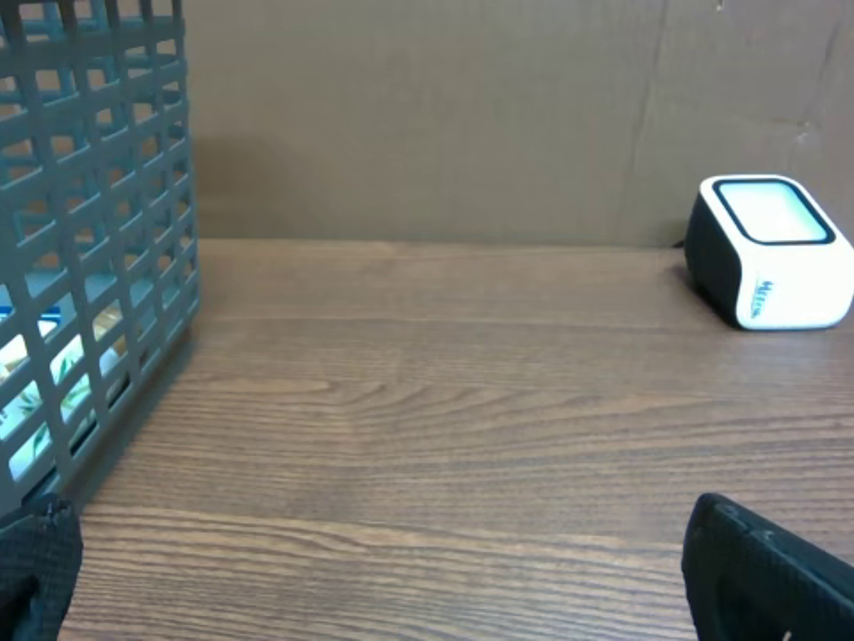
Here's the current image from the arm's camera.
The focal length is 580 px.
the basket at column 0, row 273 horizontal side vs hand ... left
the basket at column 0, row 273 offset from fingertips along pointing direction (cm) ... 12.2
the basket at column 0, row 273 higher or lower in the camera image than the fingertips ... higher
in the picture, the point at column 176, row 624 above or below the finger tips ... below
